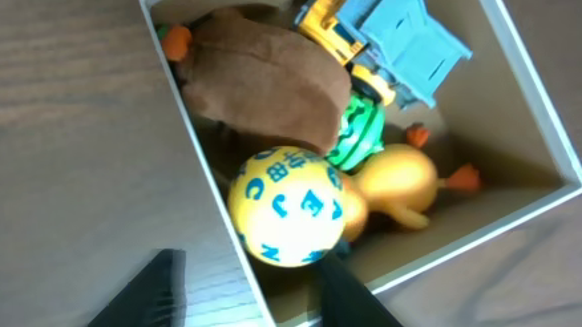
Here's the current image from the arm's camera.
- Looking at the image, how far left or right of the fingertips is the orange toy at column 397, row 184? Measure in cm. Answer in JSON. Count right as positive.
- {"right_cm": 10.2}
- Looking at the image, how far left or right of the fingertips is the brown soft toy at column 267, row 84? Measure in cm. Answer in JSON. Positive means right.
- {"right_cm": 1.6}
- Looking at the image, how far left or right of the fingertips is the green toy at column 359, row 144? Measure in cm. Answer in JSON. Count right as positive.
- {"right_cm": 7.5}
- Looking at the image, how far left or right of the fingertips is the container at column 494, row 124? Measure in cm. Answer in JSON. Count right as positive.
- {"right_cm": 16.0}
- Along the gripper's forward direction, how far do the fingertips have left to the container? Measure in cm. Answer in JSON.
- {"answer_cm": 16.9}
